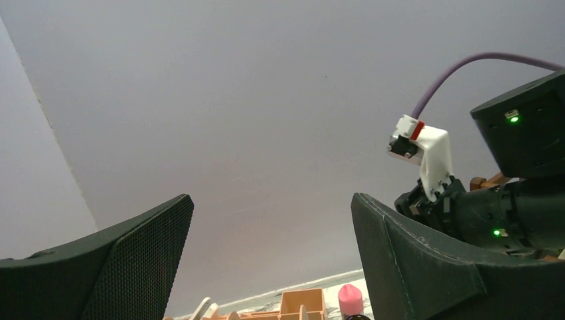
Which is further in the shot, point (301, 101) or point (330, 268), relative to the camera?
point (330, 268)

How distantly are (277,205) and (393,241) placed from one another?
23.00 inches

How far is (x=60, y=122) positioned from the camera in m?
0.575

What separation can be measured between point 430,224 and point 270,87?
1.410ft

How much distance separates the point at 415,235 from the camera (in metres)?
0.090

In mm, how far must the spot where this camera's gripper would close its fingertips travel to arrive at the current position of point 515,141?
186

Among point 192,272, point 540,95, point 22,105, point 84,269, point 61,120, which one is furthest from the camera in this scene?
point 192,272

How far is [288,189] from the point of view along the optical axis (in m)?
0.664

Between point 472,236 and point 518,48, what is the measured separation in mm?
619

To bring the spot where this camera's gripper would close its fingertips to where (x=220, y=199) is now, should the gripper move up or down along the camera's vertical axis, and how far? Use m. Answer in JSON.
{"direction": "down", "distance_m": 0.062}

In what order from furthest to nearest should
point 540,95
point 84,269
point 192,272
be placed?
point 192,272, point 540,95, point 84,269

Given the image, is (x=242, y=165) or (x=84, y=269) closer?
(x=84, y=269)

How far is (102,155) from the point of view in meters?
0.600

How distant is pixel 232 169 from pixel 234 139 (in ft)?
0.221

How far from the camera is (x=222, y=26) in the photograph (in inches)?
21.95

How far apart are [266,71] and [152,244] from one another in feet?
1.743

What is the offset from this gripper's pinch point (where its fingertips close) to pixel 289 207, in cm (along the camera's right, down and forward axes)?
(1.7, 8.4, 52.8)

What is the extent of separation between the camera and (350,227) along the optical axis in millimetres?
710

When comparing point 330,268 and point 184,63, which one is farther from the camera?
point 330,268

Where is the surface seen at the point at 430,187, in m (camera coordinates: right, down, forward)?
(0.137, 0.023, 0.271)

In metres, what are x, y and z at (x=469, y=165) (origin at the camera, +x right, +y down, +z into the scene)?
(0.455, 0.006, 0.708)

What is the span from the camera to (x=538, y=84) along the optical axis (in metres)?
0.199

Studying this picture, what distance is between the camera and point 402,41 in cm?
60.2

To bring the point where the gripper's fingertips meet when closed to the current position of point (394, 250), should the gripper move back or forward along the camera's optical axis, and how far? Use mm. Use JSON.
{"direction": "back", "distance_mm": 53}

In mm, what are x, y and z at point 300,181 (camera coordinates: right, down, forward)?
(34, 42, 662)

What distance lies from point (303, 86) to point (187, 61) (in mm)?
238

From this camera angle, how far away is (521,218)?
0.727 ft
